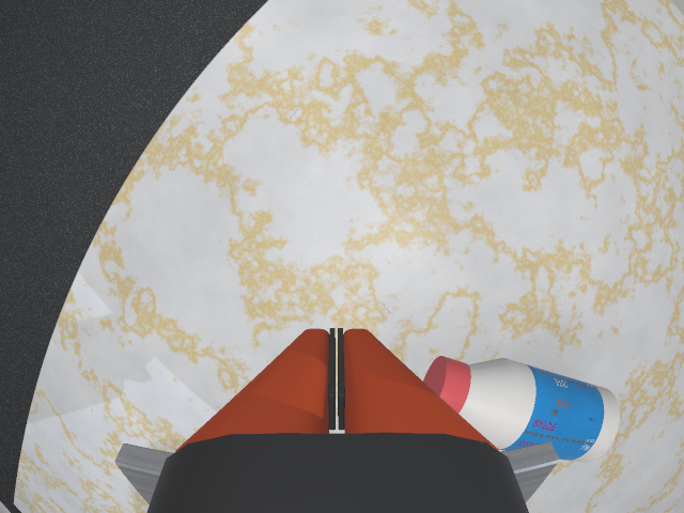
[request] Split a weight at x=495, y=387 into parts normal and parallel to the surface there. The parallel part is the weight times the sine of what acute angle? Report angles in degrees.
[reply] 51
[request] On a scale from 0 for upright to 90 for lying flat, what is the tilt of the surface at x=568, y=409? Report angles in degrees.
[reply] 54
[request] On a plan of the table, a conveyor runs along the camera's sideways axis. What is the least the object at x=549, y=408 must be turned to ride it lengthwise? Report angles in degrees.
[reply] 20
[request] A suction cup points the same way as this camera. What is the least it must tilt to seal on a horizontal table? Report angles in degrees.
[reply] 9
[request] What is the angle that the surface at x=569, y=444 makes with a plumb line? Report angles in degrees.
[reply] 82
